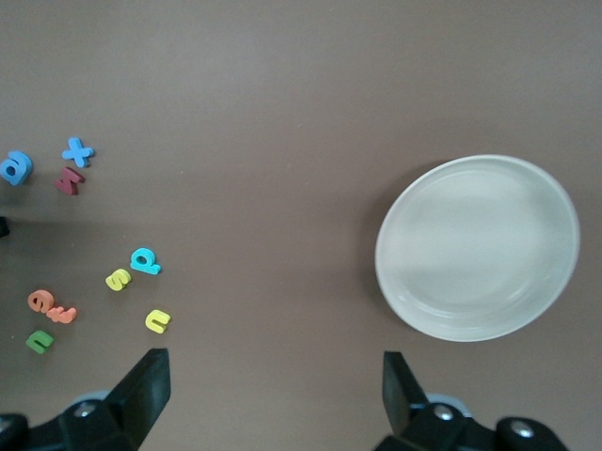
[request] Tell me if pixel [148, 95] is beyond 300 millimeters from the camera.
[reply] Yep.
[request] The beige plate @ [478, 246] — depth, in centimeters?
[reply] About 38.2 centimeters.
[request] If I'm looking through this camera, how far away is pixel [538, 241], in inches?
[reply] About 14.7 inches.
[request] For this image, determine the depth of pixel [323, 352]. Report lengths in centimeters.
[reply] About 43.2 centimeters.
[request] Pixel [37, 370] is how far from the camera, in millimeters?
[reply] About 461 millimeters.
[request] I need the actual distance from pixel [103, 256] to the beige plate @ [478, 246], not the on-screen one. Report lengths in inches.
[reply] About 16.3 inches.
